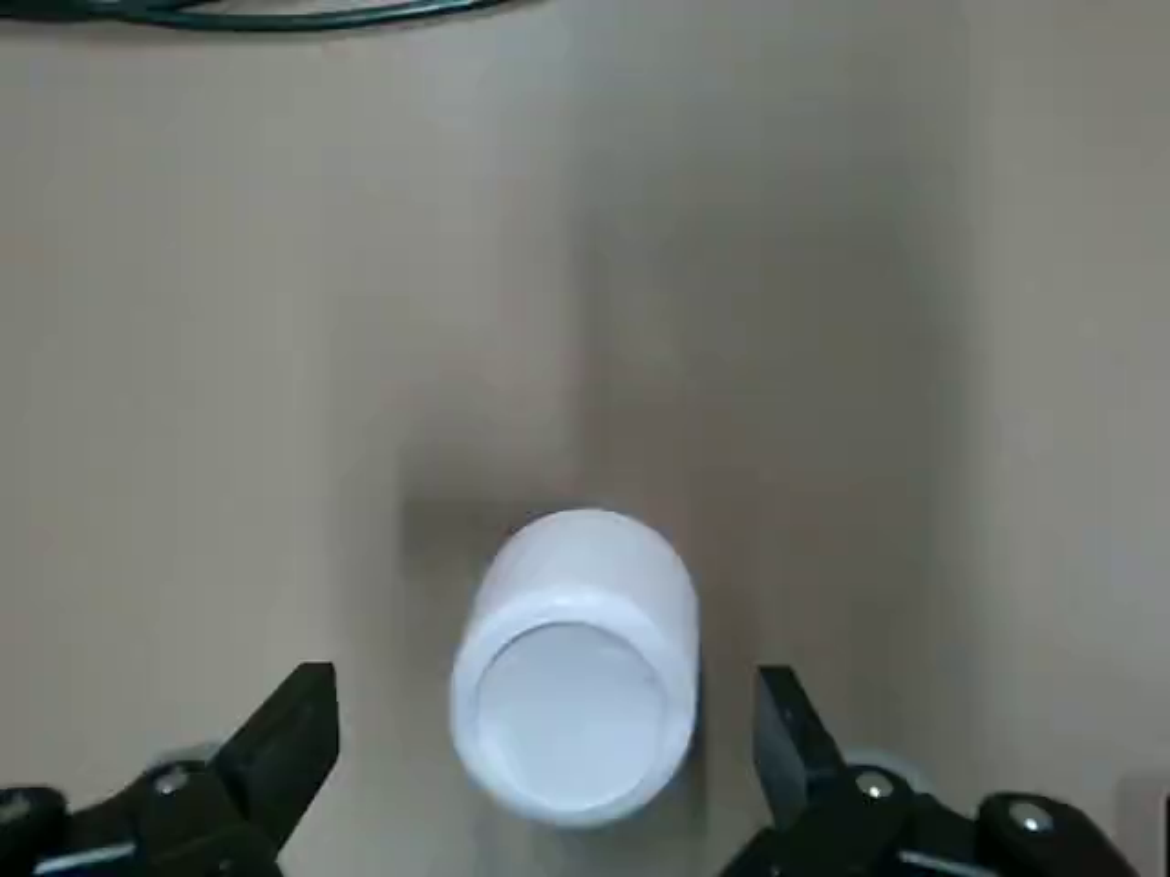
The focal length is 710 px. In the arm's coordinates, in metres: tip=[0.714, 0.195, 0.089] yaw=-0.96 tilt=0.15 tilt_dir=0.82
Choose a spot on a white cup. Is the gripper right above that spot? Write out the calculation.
White cup: pixel (574, 680)
Spot straight below the gripper: (551, 676)
Gap right in the image ≈ 0.005 m
Gap up in the image ≈ -0.001 m
Image right, in the arm's axes = (cos(yaw), sin(yaw)) = (cos(-0.96), sin(-0.96)) = (0.574, -0.819)
Image up, in the arm's axes = (-sin(yaw), cos(yaw)) = (0.819, 0.574)
Move = gap right × image right + gap up × image up = 0.005 × (0.574, -0.819) + (-0.001) × (0.819, 0.574) = (0.002, -0.005) m
Target = tip + move = (0.714, 0.195) + (0.002, -0.005) = (0.716, 0.190) m
Distance to move = √(0.002² + (-0.005)²) = 0.005 m
Lined up (within 0.02 m)? 0.005 < 0.02, so yes
